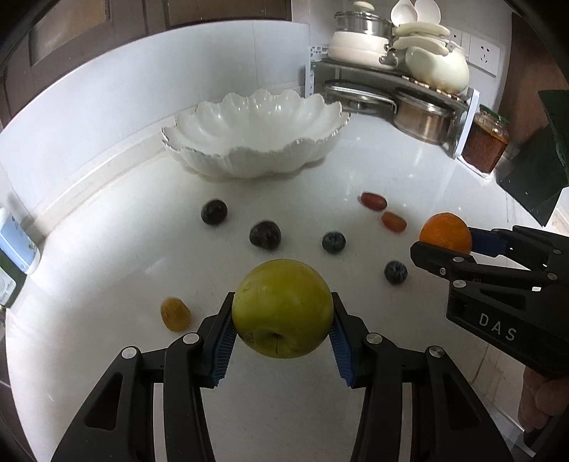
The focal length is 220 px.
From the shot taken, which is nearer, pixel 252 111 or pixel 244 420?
pixel 244 420

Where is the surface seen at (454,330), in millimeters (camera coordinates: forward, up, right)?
(141, -82, 158)

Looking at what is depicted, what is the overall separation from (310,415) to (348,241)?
16.2 cm

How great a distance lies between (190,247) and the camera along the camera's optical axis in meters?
0.21

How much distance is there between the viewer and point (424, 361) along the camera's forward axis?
0.06 m

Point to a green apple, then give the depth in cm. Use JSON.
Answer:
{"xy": [282, 307], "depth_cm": 8.3}

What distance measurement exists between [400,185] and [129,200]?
0.40 m

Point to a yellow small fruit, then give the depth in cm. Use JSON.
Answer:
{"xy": [174, 314], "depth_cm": 14.5}

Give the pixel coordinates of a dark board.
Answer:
[533, 166]

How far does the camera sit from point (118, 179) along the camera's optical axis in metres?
0.32

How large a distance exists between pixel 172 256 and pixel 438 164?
1.486 feet

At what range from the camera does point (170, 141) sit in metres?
0.26

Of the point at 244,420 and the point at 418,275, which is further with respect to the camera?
the point at 418,275

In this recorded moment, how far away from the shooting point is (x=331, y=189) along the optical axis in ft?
0.86

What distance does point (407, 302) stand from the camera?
0.542 feet

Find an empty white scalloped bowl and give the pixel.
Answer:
(248, 141)

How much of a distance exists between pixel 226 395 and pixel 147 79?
0.48 m

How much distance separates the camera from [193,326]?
0.16 metres

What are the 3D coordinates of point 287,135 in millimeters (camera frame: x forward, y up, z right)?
(347, 180, 10)

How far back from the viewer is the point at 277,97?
0.37m

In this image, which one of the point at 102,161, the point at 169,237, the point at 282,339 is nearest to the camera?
the point at 282,339
